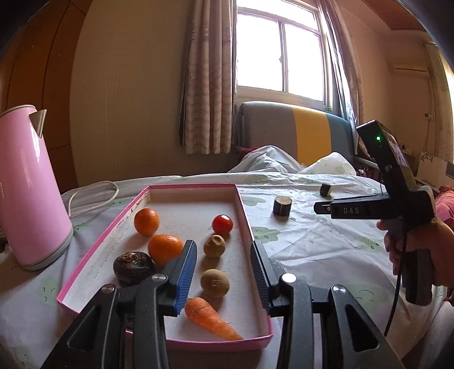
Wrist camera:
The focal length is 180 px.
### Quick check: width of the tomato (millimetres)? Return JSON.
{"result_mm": 28}

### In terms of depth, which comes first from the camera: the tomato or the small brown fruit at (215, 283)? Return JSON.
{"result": "small brown fruit"}

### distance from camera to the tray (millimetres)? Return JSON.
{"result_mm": 312}

